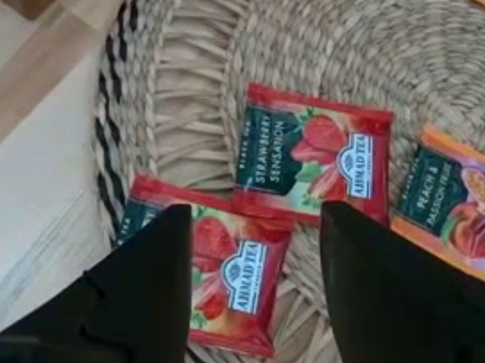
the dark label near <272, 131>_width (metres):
0.025
